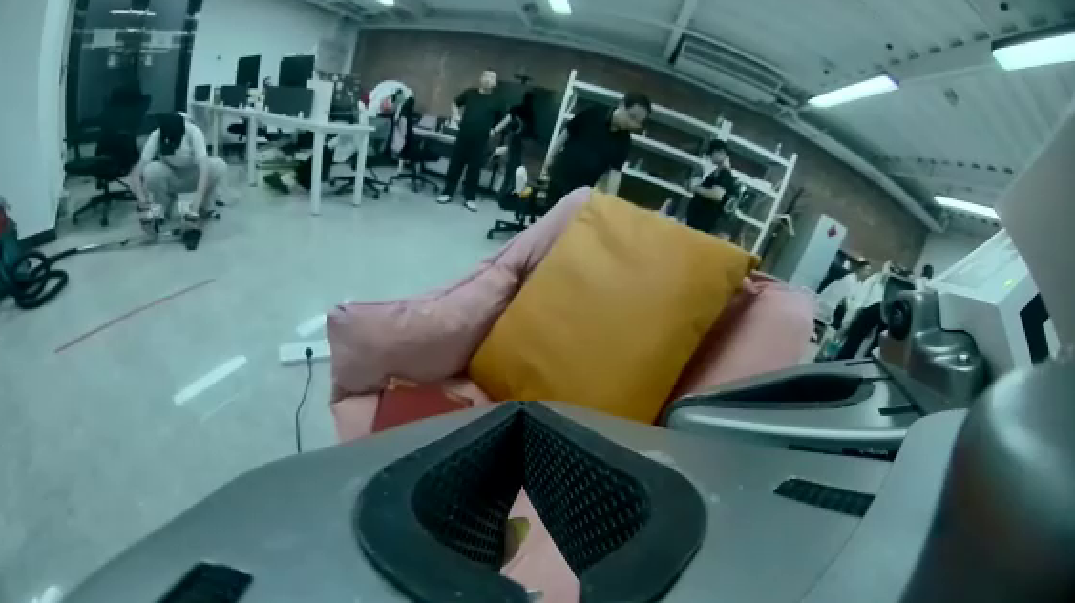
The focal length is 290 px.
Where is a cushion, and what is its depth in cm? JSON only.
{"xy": [602, 329], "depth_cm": 46.5}
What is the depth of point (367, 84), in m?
4.332
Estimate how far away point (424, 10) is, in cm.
364.3
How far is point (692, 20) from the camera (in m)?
2.194
